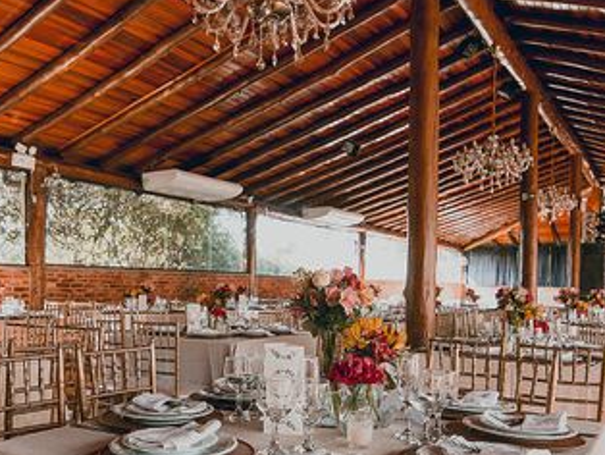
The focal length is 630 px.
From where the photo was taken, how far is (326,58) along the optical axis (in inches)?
316

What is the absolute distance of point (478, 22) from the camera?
20.9 ft

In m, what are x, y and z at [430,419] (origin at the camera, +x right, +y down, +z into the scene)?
(0.36, 0.55, 1.78)

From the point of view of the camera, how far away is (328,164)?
11456 millimetres

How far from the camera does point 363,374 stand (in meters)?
1.64

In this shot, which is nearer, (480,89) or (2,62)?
(2,62)

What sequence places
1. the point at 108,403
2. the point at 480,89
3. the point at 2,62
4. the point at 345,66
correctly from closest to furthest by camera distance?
the point at 108,403 < the point at 2,62 < the point at 345,66 < the point at 480,89

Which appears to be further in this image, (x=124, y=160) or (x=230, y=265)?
(x=230, y=265)

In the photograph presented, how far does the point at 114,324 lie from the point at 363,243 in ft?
35.5

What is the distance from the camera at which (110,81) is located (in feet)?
22.4

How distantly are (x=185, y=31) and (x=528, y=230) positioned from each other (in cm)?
559

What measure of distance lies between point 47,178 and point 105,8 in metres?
2.58

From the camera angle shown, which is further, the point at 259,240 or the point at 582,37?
the point at 259,240

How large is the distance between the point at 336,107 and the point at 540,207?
13.5ft

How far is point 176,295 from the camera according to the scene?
9.74 metres

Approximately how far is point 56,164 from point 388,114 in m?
4.92

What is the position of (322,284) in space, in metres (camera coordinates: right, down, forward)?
(0.06, 0.19, 2.01)

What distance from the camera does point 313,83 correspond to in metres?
8.06

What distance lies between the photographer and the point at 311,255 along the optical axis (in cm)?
1412

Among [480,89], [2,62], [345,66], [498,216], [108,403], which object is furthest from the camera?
[498,216]

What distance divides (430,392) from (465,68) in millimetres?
7608

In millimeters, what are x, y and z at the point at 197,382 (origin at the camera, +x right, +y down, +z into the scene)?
(-825, 1214, 4754)

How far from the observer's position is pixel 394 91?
9.24 metres
